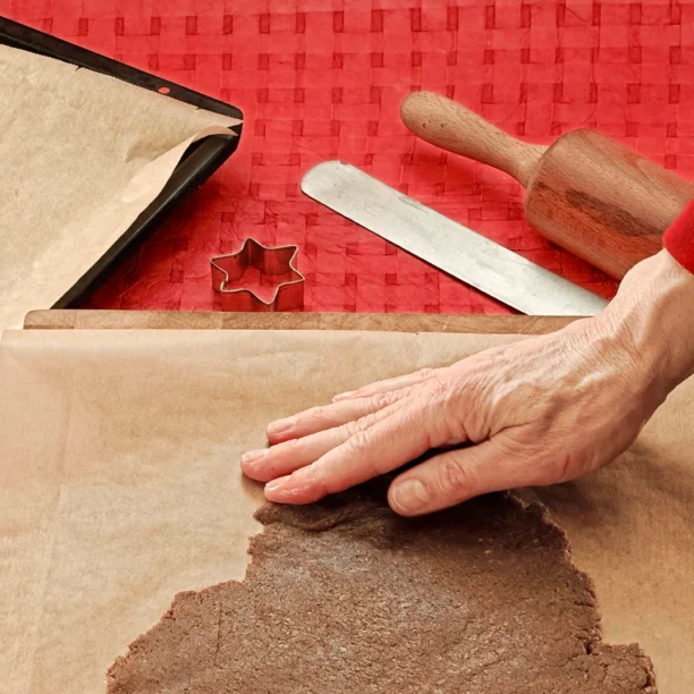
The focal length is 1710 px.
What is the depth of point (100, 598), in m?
0.798
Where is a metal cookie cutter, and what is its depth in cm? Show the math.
Pixel: (263, 282)
Endpoints: (212, 279), (303, 279)
Span in pixels = 303 - 212 = 91 px
True span ≈ 4.9 cm
Depth = focal length × true span / span in pixels = 1710 × 4.9 / 91 = 92.1 cm
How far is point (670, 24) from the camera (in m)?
1.040
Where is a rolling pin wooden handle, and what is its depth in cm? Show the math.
Pixel: (470, 135)
Endpoints: (401, 103), (536, 167)
Span in pixels = √((536 - 401)² + (167 - 103)²) = 149 px
True span ≈ 8.3 cm
Depth = focal length × true span / span in pixels = 1710 × 8.3 / 149 = 95.3 cm
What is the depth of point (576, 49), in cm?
103.6
